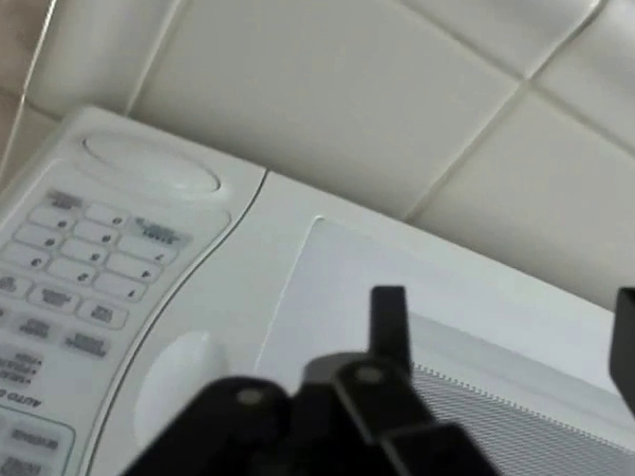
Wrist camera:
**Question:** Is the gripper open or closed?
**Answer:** The gripper looks open, with a gap between its two dark fingers.

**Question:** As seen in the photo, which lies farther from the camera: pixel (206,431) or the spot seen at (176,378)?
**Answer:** The spot seen at (176,378), it's more distant.

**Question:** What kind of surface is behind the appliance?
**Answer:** Behind it is a wall of glossy, pale tiles.

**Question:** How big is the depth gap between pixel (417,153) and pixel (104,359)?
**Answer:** About 9.6 centimeters.

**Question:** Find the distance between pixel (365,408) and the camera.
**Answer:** Somewhere near 11.4 centimeters.

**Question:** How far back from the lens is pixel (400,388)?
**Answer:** Roughly 12.1 centimeters from the viewpoint.

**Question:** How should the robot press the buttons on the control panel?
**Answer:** Gently, with one fingertip, one button at a time.

